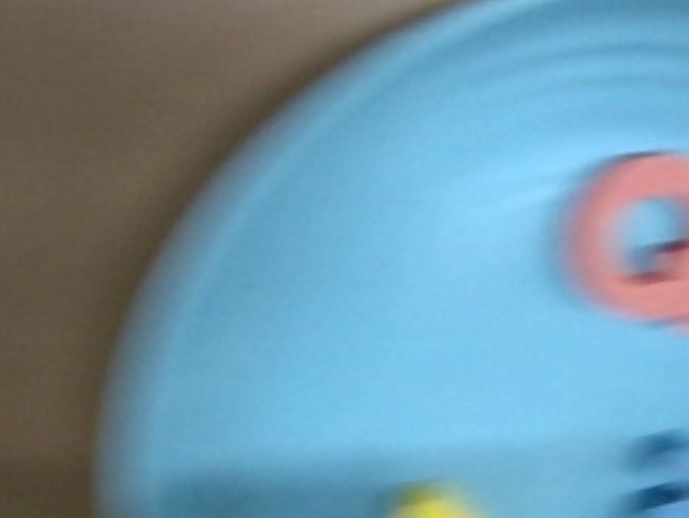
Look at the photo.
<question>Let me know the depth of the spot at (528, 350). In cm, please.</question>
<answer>19.6 centimeters</answer>
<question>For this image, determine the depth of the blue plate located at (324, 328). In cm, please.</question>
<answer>18.9 centimeters</answer>
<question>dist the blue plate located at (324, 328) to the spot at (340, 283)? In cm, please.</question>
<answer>1.0 centimeters</answer>
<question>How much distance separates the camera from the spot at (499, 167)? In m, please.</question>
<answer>0.183 meters</answer>
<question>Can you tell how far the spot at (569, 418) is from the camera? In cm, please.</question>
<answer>20.1 centimeters</answer>
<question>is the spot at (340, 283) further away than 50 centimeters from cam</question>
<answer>no</answer>
